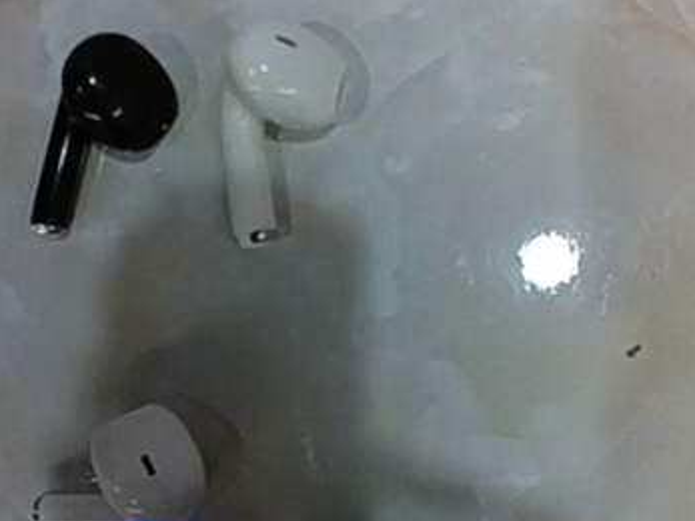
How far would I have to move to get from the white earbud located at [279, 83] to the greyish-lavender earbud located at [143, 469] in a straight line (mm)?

55 mm or so.

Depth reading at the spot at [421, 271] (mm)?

Around 97 mm.

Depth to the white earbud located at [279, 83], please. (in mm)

Roughly 88 mm from the viewpoint.

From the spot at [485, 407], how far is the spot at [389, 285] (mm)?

Straight line: 22 mm.

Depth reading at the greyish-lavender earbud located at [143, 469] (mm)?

The depth is 87 mm.

